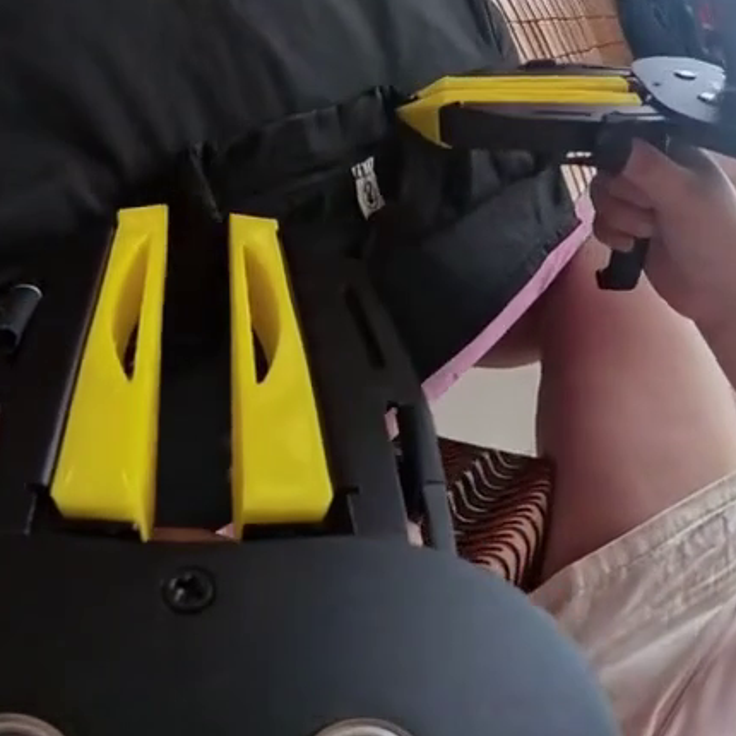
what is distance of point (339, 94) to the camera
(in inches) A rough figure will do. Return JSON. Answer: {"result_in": 8}
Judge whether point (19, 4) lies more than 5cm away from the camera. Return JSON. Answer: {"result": true}
